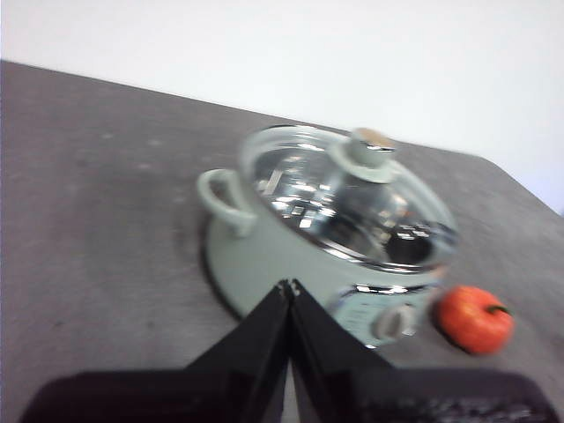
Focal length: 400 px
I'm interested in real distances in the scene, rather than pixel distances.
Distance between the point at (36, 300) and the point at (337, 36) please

72.2 cm

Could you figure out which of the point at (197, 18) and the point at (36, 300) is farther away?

the point at (197, 18)

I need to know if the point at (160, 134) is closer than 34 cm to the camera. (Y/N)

N

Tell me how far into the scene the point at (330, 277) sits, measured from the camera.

32.2 cm

